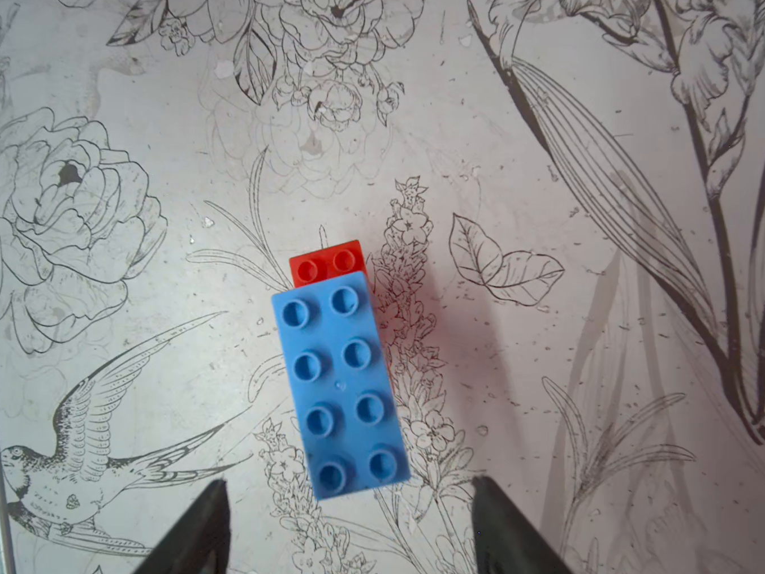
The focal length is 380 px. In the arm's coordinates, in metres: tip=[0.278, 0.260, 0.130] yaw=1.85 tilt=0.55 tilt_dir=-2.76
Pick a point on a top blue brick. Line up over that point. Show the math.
Top blue brick: pixel (338, 378)
Going straight down, the gripper lands at: (357, 466)
Gap right in the picture ≈ -0.006 m
Gap up in the picture ≈ 0.025 m
Picture right, in the arm's axes = (cos(yaw), sin(yaw)) = (cos(1.85), sin(1.85)) = (-0.276, 0.961)
Picture up, in the arm's axes = (-sin(yaw), cos(yaw)) = (-0.961, -0.276)
Move = gap right × picture right + gap up × picture up = -0.006 × (-0.276, 0.961) + 0.025 × (-0.961, -0.276) = (-0.022, -0.013) m
Goal = tip + move = (0.278, 0.260) + (-0.022, -0.013) = (0.256, 0.247) m
Distance to move = √((-0.022)² + (-0.013)²) = 0.026 m
Lined up to begin with (within 0.02 m)? 0.026 ≥ 0.02, so no
